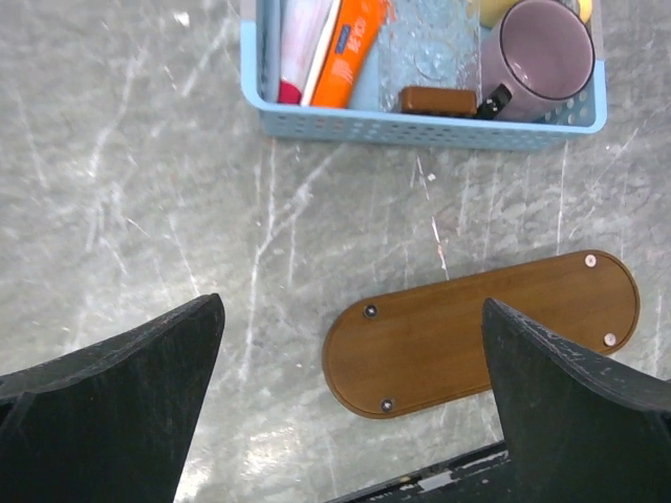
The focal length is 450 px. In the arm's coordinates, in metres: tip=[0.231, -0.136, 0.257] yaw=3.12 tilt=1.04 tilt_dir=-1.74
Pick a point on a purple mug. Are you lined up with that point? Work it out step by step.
Purple mug: pixel (538, 52)
Where the gripper would land if lowered vertically: (290, 311)
Gap right in the picture ≈ 0.189 m
Gap up in the picture ≈ 0.215 m
Picture right, in the arm's axes = (cos(yaw), sin(yaw)) = (cos(3.12), sin(3.12)) = (-1.000, 0.022)
Picture up, in the arm's axes = (-sin(yaw), cos(yaw)) = (-0.022, -1.000)
Move = gap right * picture right + gap up * picture up = 0.189 * (-1.000, 0.022) + 0.215 * (-0.022, -1.000) = (-0.194, -0.211) m
Goal = tip + move = (0.231, -0.136) + (-0.194, -0.211) = (0.037, -0.347) m
Distance to move = sqrt((-0.194)^2 + (-0.211)^2) = 0.287 m
Lined up (within 0.02 m)? 0.287 >= 0.02, so no
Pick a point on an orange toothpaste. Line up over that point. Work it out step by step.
Orange toothpaste: pixel (346, 62)
Where the gripper would land if lowered vertically: (290, 311)
Gap right in the picture ≈ 0.037 m
Gap up in the picture ≈ 0.212 m
Picture right, in the arm's axes = (cos(yaw), sin(yaw)) = (cos(3.12), sin(3.12)) = (-1.000, 0.022)
Picture up, in the arm's axes = (-sin(yaw), cos(yaw)) = (-0.022, -1.000)
Move = gap right * picture right + gap up * picture up = 0.037 * (-1.000, 0.022) + 0.212 * (-0.022, -1.000) = (-0.042, -0.211) m
Goal = tip + move = (0.231, -0.136) + (-0.042, -0.211) = (0.189, -0.347) m
Distance to move = sqrt((-0.042)^2 + (-0.211)^2) = 0.215 m
Lined up already (within 0.02 m)? 0.215 >= 0.02, so no
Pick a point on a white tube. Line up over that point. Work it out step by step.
White tube: pixel (306, 26)
Where the gripper would land if lowered vertically: (290, 311)
Gap right in the picture ≈ 0.003 m
Gap up in the picture ≈ 0.244 m
Picture right, in the arm's axes = (cos(yaw), sin(yaw)) = (cos(3.12), sin(3.12)) = (-1.000, 0.022)
Picture up, in the arm's axes = (-sin(yaw), cos(yaw)) = (-0.022, -1.000)
Move = gap right * picture right + gap up * picture up = 0.003 * (-1.000, 0.022) + 0.244 * (-0.022, -1.000) = (-0.008, -0.244) m
Goal = tip + move = (0.231, -0.136) + (-0.008, -0.244) = (0.223, -0.380) m
Distance to move = sqrt((-0.008)^2 + (-0.244)^2) = 0.244 m
Lined up already (within 0.02 m)? 0.244 >= 0.02, so no
